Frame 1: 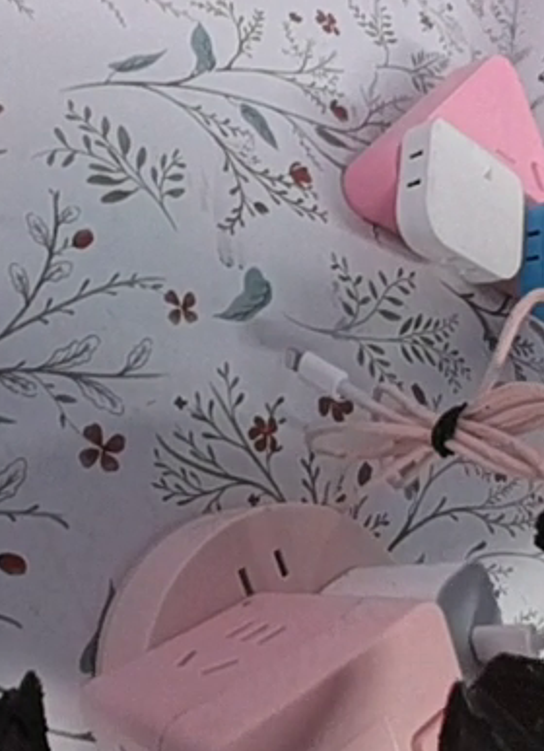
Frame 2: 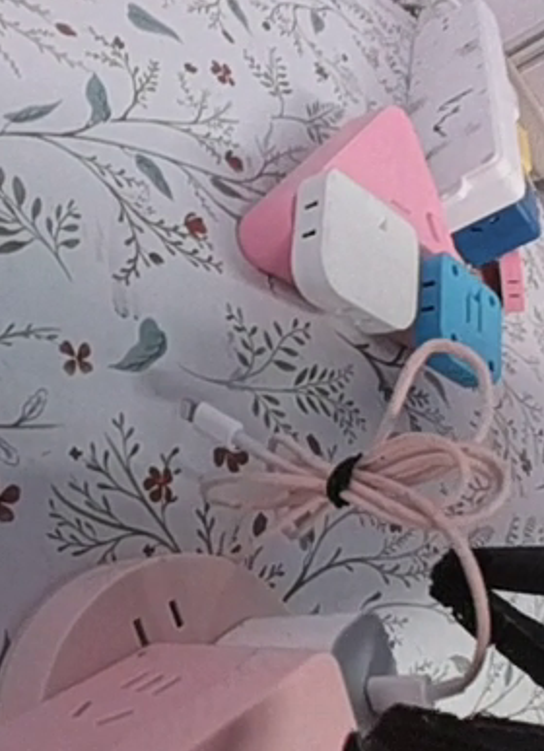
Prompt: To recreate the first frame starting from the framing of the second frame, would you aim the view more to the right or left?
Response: left

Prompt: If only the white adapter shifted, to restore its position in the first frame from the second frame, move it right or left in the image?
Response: right

